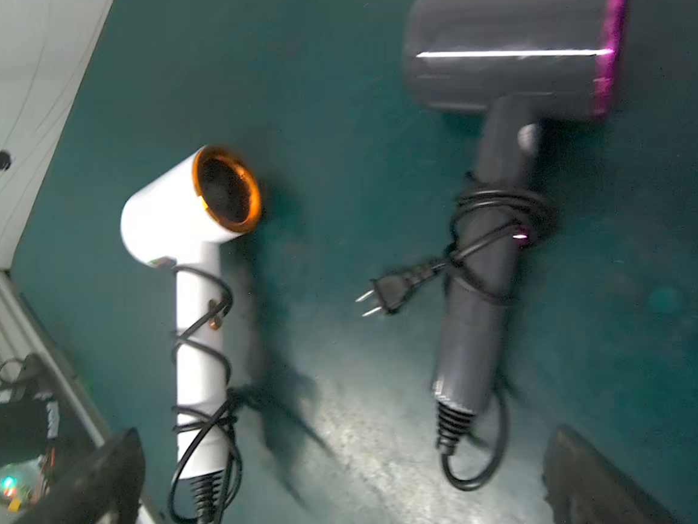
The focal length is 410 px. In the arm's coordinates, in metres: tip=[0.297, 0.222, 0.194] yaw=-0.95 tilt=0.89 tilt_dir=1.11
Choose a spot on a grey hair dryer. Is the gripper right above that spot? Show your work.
Grey hair dryer: at (516, 38)
Where the gripper would land: (487, 396)
Gap right in the picture ≈ 0.041 m
Gap up in the picture ≈ 0.176 m
Picture right, in the arm's axes = (cos(yaw), sin(yaw)) = (cos(-0.95), sin(-0.95)) = (0.582, -0.813)
Picture up, in the arm's axes = (-sin(yaw), cos(yaw)) = (0.813, 0.582)
Move = gap right * picture right + gap up * picture up = 0.041 * (0.582, -0.813) + 0.176 * (0.813, 0.582) = (0.167, 0.069) m
Target = tip + move = (0.297, 0.222) + (0.167, 0.069) = (0.464, 0.291) m
Distance to move = sqrt(0.167^2 + 0.069^2) = 0.181 m
Lined up (within 0.02 m)? 0.181 >= 0.02, so no
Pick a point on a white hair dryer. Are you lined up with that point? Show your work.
White hair dryer: at (184, 207)
Where the gripper would land: (487, 396)
Gap right in the picture ≈ -0.215 m
Gap up in the picture ≈ 0.126 m
Picture right, in the arm's axes = (cos(yaw), sin(yaw)) = (cos(-0.95), sin(-0.95)) = (0.582, -0.813)
Picture up, in the arm's axes = (-sin(yaw), cos(yaw)) = (0.813, 0.582)
Move = gap right * picture right + gap up * picture up = -0.215 * (0.582, -0.813) + 0.126 * (0.813, 0.582) = (-0.023, 0.248) m
Target = tip + move = (0.297, 0.222) + (-0.023, 0.248) = (0.274, 0.470) m
Distance to move = sqrt((-0.023)^2 + 0.248^2) = 0.249 m
Lined up (within 0.02 m)? 0.249 >= 0.02, so no
